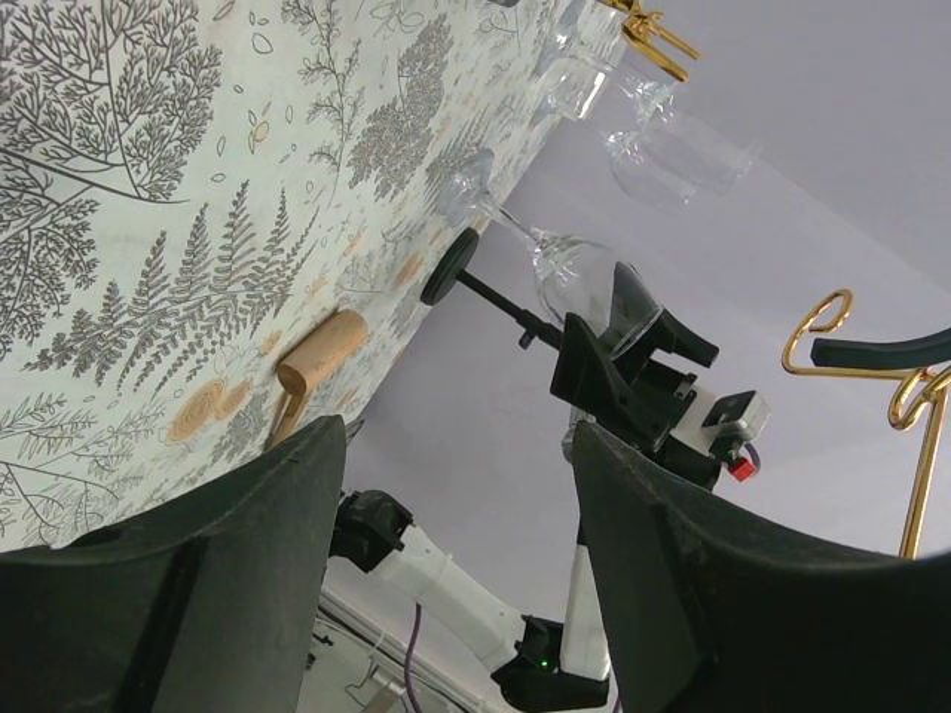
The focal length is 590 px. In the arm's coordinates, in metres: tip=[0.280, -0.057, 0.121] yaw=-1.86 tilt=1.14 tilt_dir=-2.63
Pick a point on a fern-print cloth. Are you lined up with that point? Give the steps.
Fern-print cloth: pixel (226, 167)
Going straight down, the gripper lands at: (111, 208)
Offset right in the image: about 0.027 m
Offset up in the image: about -0.035 m (as if seen from straight overhead; perspective puts the point's pixel above the landing spot)
Image right, in the arm's axes = (cos(yaw), sin(yaw)) = (cos(-1.86), sin(-1.86)) = (-0.285, -0.958)
Image up, in the arm's axes = (-sin(yaw), cos(yaw)) = (0.958, -0.285)
Move = offset right * image right + offset up * image up = 0.027 * (-0.285, -0.958) + (-0.035) * (0.958, -0.285) = (-0.041, -0.016) m
Target = tip + move = (0.280, -0.057) + (-0.041, -0.016) = (0.239, -0.073) m
Length of the move = sqrt((-0.041)^2 + (-0.016)^2) = 0.044 m
Lined up (within 0.02 m)? 0.044 >= 0.02, so no
